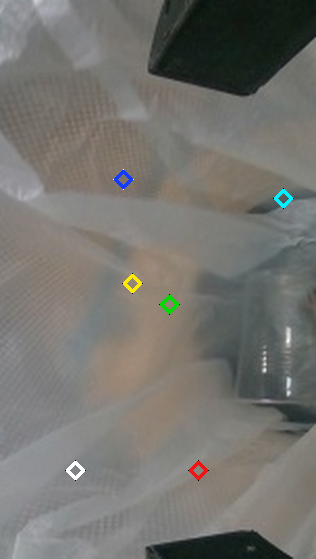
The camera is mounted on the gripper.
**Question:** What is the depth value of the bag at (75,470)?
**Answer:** around 19.5 cm

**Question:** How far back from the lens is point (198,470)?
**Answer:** around 22.5 cm

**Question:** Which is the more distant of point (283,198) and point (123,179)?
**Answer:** point (283,198)

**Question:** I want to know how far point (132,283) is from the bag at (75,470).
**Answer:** around 13.2 cm

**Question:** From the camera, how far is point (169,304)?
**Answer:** around 32.3 cm

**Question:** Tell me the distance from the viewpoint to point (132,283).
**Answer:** around 29.5 cm

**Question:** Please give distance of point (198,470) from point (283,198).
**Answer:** around 21.2 cm

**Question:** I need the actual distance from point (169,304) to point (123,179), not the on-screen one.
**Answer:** around 10.1 cm

